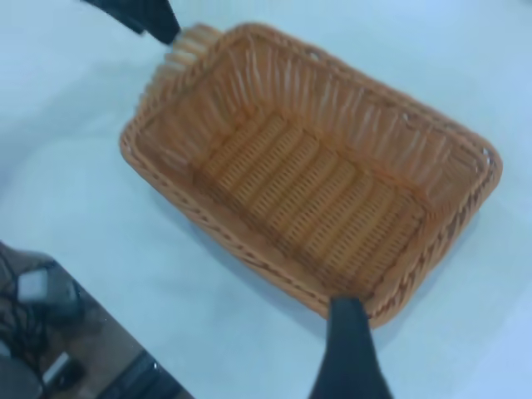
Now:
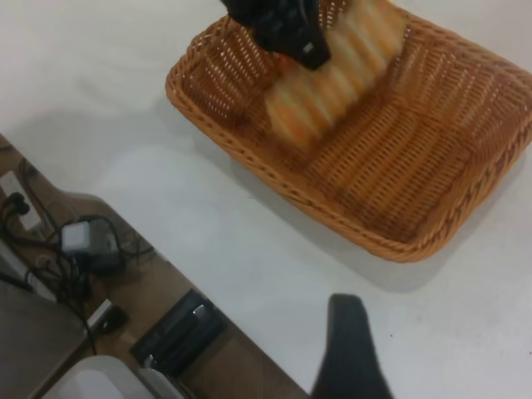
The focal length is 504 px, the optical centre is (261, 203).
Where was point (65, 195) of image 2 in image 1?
[12, 253]
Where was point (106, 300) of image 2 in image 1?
[63, 353]
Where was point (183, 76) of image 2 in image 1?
[138, 132]
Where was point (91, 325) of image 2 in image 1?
[46, 381]
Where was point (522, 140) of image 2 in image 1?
[473, 203]
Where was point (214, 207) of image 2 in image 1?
[170, 265]
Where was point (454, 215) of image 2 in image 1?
[408, 280]
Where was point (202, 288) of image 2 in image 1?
[154, 353]
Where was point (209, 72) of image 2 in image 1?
[167, 128]
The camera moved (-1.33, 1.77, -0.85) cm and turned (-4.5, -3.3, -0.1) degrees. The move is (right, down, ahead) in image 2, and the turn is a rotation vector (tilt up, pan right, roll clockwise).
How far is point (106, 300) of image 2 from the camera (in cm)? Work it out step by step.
In image 1: (63, 353)
Lens distortion: small
Corrected for the turn = (63, 353) rotated by (4.5, 3.3, 0.1) degrees = (99, 308)
Disparity in y = 308 - 300 = 8 px, too small to triangulate
Depth by eye ≈ 136.8 cm
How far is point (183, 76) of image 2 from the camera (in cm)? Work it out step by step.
In image 1: (138, 132)
Lens distortion: small
Corrected for the turn = (138, 132) rotated by (4.5, 3.3, 0.1) degrees = (167, 92)
Disparity in x = 167 - 183 = -16 px
Pixels from centre = 167 - 261 = -94 px
Depth = (focal length × move right - pixels from centre × move ahead) / disparity = (504 × (-1.33) - (-94) × (-0.85)) / (-16) = (-670.32 - 79.9) / (-16) = -750.22 / (-16) = 46.9 cm
